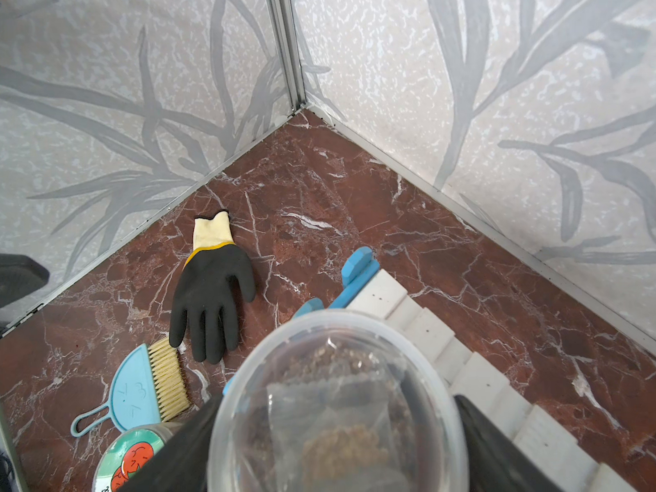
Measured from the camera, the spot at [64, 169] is 45.5 cm away.
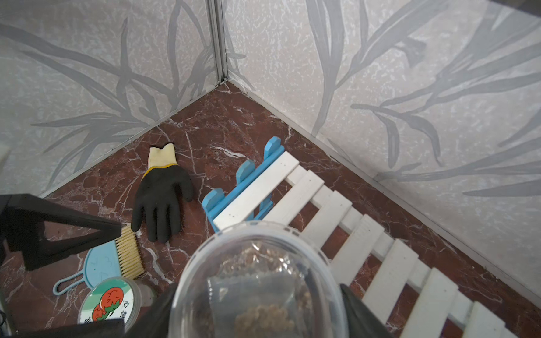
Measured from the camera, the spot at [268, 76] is 61.7 cm away.
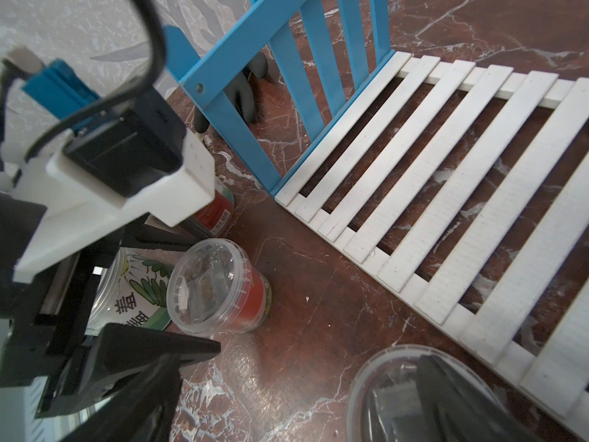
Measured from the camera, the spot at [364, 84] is 27.7 cm away.
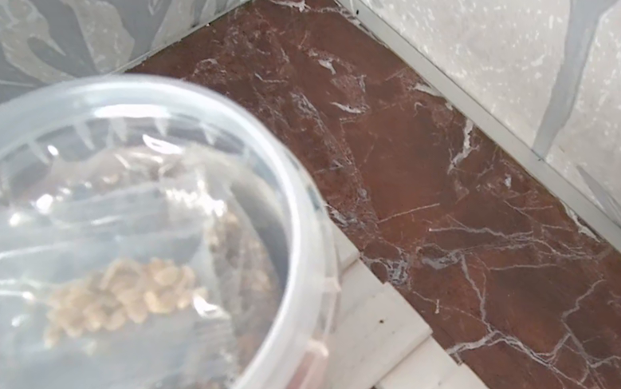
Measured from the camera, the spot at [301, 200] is 8.7 cm away.
